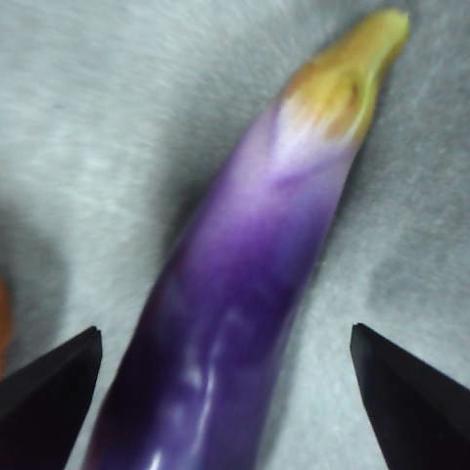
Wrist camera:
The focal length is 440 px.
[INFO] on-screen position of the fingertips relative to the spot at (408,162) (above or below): Below
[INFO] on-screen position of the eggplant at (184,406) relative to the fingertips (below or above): Below
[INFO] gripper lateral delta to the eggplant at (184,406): Left by 1.0 centimetres
